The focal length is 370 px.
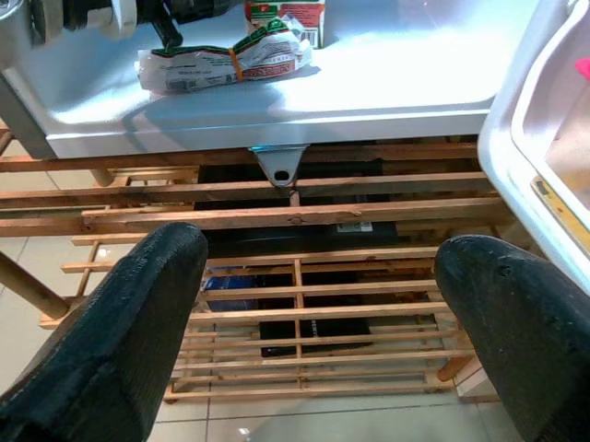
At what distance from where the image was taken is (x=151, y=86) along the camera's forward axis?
0.983ft

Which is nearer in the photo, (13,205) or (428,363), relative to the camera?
(13,205)

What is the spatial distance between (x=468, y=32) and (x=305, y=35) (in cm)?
14.2

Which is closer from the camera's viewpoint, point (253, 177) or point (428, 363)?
point (253, 177)

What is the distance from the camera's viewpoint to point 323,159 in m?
0.320

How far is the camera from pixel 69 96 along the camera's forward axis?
30.2 centimetres

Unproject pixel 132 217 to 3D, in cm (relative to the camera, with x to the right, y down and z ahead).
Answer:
(-12.1, 0.1, 27.6)

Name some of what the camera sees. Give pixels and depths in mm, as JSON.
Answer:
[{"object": "flat plastic-wrapped packet", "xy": [225, 57], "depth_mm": 294}]

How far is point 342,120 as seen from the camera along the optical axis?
29.8cm

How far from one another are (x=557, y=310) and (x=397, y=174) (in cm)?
27.3

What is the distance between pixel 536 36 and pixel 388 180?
0.470 feet

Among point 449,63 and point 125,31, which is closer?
point 125,31

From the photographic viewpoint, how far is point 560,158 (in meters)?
0.180

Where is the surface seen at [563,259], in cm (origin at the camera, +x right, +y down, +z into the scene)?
(13.6, 2.2, 18.9)

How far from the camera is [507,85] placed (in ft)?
0.636

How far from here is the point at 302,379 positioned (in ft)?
2.721

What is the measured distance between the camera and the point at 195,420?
0.813 m
